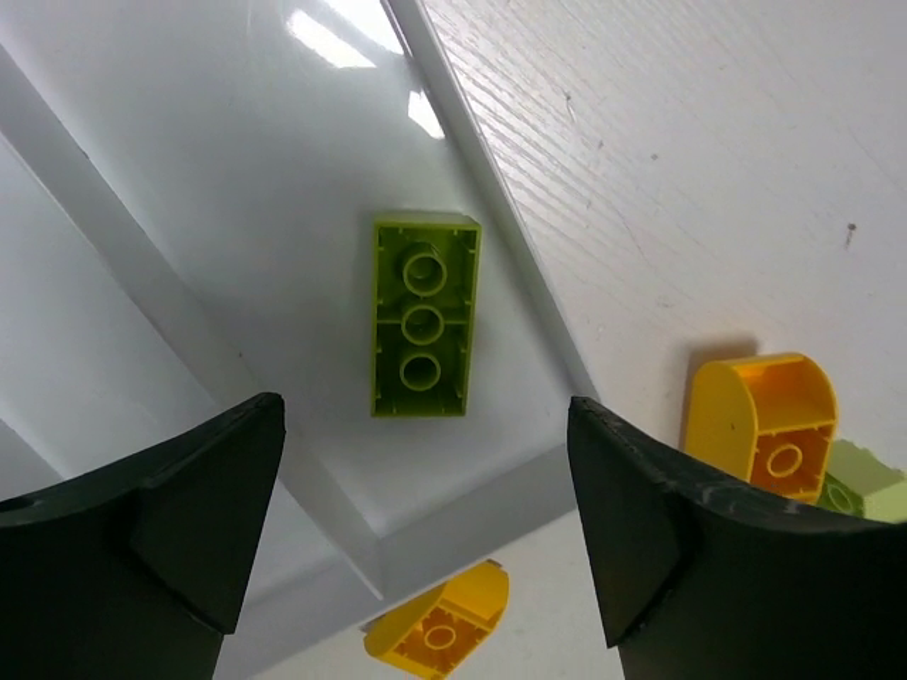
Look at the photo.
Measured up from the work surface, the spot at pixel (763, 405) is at 34 mm.
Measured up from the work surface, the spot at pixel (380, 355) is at 20 mm.
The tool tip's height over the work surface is 53 mm.
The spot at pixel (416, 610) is 17 mm above the work surface.
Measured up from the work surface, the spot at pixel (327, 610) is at 20 mm.
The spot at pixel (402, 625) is 16 mm above the work surface.
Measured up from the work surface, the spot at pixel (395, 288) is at 20 mm.
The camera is 184 mm above the work surface.
